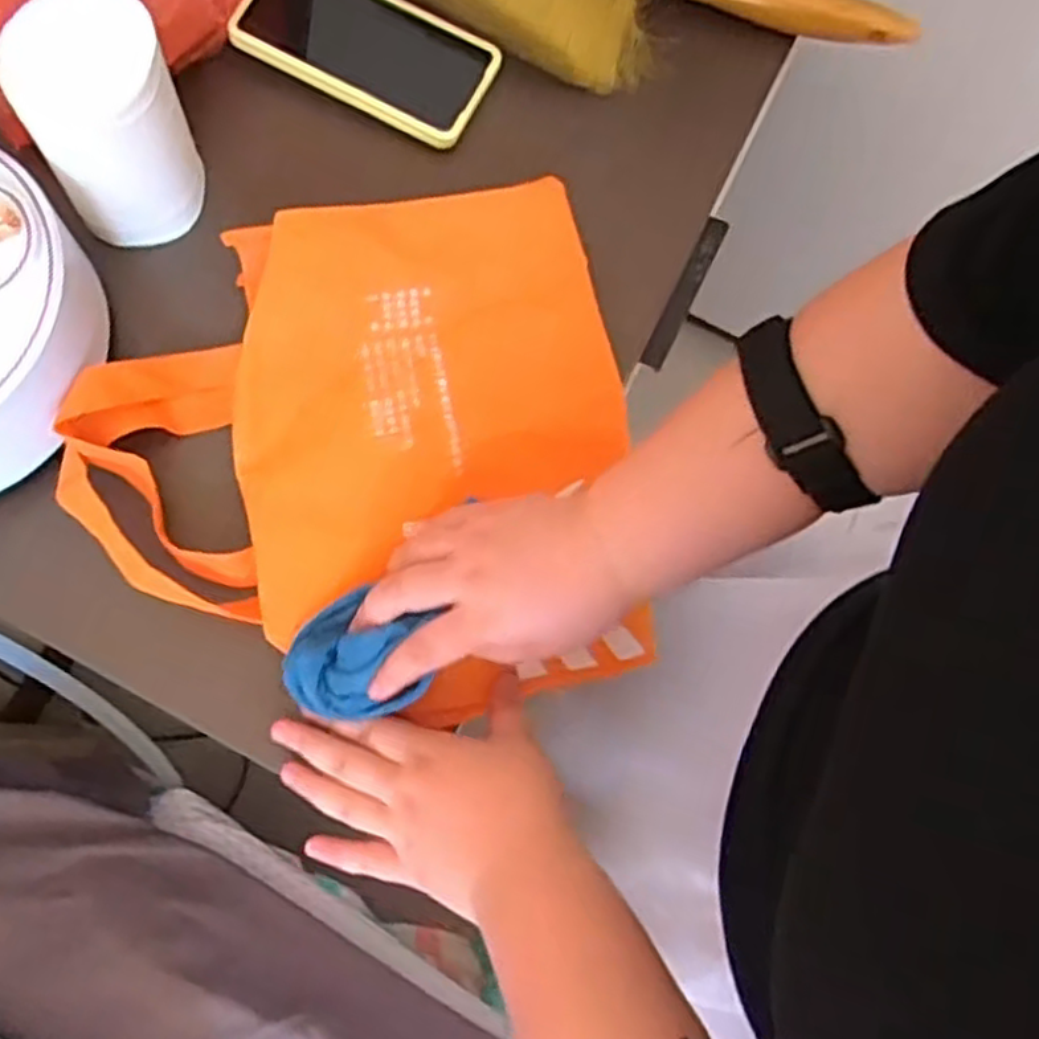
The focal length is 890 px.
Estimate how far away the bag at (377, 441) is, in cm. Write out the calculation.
Endpoints: (60, 505), (574, 218)
Real span ≈ 33.6 cm
Span in the image = √((574 - 60)² + (505 - 218)²) = 589 px
Depth = focal length · real span / span in the image = 890 · 33.6 / 589 = 50.8 cm
